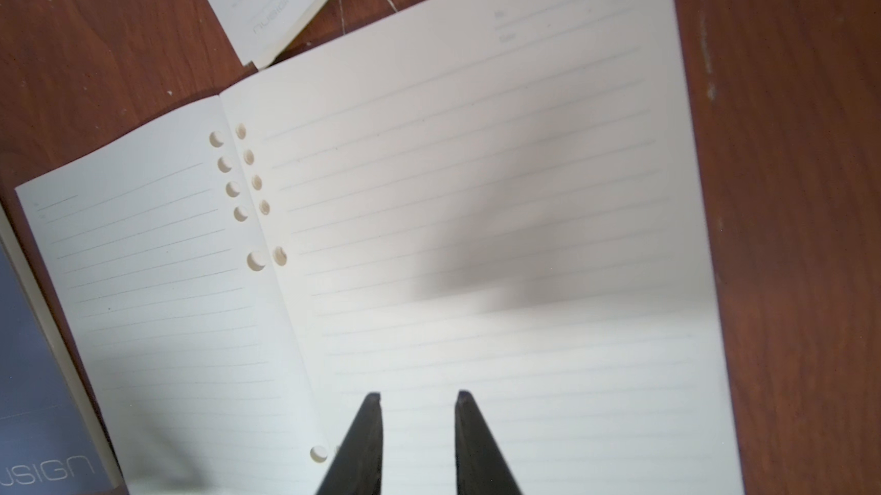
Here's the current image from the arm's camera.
To be level with the notebook at 415,220, the gripper must still advance 5 cm.
Seen from the hand camera, aiming at the notebook at 415,220 calls for a shift up.
